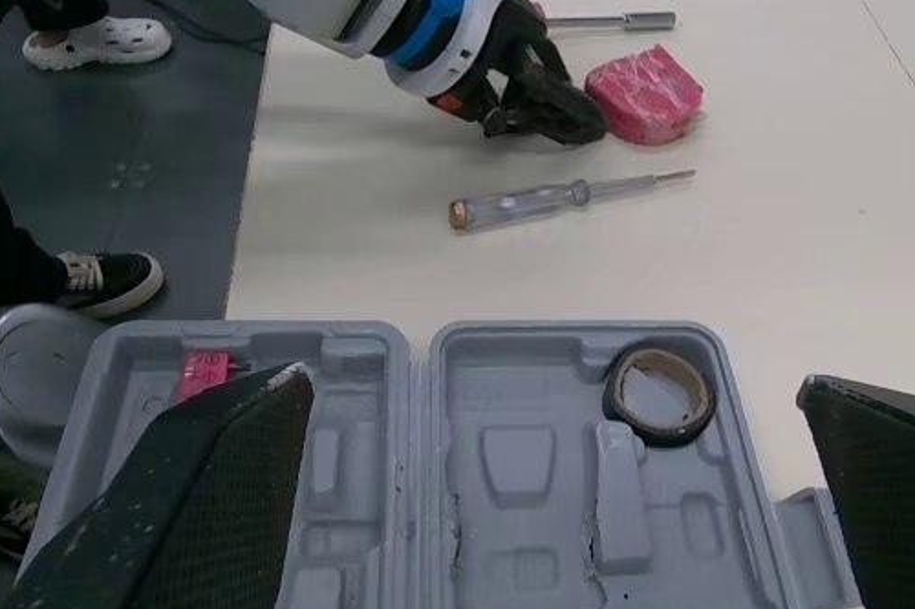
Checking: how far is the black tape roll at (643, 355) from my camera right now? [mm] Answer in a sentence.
Measured from the camera, the black tape roll at (643, 355) is 293 mm away.

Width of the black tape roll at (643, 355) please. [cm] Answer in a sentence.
For the black tape roll at (643, 355), the width is 4.2 cm.

